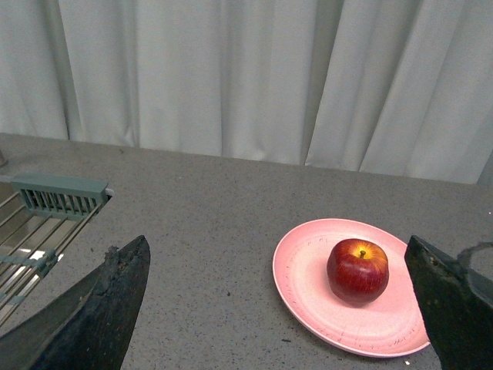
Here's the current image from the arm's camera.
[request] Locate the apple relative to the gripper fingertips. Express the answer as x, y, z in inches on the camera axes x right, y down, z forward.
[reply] (4.9, 2.8, 10.7)
